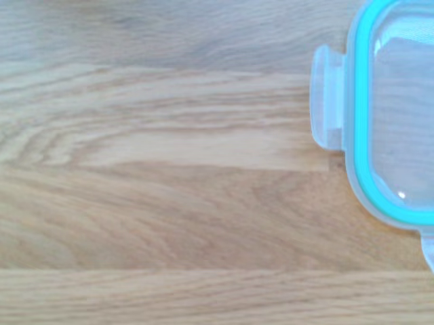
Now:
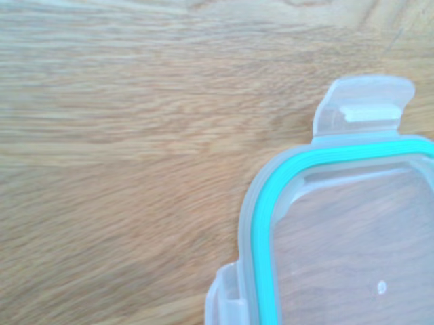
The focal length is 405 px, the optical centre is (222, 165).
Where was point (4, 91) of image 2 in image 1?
out of view
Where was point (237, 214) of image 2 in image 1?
[347, 28]
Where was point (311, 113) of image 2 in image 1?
out of view
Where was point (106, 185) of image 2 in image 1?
out of view
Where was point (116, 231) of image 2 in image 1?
[266, 19]
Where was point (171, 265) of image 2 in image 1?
[298, 50]
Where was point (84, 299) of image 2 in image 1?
[243, 54]
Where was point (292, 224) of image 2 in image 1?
[393, 45]
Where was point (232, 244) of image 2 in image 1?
[342, 47]
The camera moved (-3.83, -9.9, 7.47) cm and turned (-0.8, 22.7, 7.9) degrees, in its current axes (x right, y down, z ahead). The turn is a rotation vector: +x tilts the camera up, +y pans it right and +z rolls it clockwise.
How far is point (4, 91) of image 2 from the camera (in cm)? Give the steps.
Match in image 1: out of view, so can't triangulate
Estimated depth ≈ 12.1 cm
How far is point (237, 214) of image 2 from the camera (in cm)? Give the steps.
Match in image 1: (347, 28)
Lens distortion: small
Without the rotation = (347, 28) rotated by (0.8, -22.7, -7.9) degrees = (164, 22)
Disparity in y = 22 − 214 = -192 px
Pixels from centre = 22 − 165 = -143 px
Depth = (focal length × move down − pixels from centre × move ahead) ÷ disparity = (405 × (-9.9) − (-143) × 7.47) ÷ (-192) = (-4009.5 − (-1068.21)) ÷ (-192) = -2941.29 ÷ (-192) = 15.3 cm
